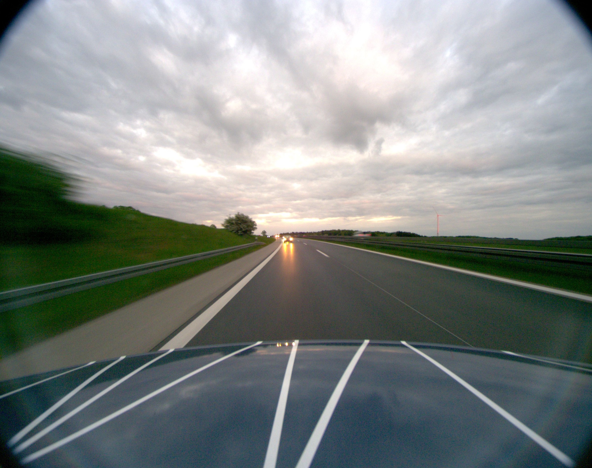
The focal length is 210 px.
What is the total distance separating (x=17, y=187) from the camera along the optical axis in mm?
7978

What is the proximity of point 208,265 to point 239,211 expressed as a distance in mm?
31401

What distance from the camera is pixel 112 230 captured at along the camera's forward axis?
12.4 meters

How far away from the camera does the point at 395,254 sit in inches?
538

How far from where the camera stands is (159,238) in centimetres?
1507

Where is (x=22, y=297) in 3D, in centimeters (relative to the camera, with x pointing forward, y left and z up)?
(397, 525, -116)

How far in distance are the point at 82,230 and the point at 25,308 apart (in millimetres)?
8282

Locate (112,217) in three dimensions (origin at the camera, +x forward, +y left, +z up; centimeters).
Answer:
(1455, 1293, 133)

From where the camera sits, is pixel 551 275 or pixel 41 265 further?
pixel 41 265

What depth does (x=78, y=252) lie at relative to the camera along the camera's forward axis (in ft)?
28.5

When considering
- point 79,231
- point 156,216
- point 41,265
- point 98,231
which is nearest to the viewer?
point 41,265

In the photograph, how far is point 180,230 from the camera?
1989cm

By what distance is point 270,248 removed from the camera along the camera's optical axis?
25.6 metres

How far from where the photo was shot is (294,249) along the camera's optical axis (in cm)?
2224

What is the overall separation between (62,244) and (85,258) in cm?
124

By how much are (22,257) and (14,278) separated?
1.58 metres

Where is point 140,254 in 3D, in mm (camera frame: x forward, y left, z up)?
(11123, 8372, -995)

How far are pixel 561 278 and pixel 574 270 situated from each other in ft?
2.91

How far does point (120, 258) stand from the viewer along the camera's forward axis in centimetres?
976

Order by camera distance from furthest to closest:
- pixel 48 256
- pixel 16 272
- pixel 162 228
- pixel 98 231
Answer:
1. pixel 162 228
2. pixel 98 231
3. pixel 48 256
4. pixel 16 272

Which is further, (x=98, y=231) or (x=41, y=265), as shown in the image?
(x=98, y=231)

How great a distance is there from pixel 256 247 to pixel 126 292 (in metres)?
18.5

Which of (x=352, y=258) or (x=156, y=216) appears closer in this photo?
(x=352, y=258)
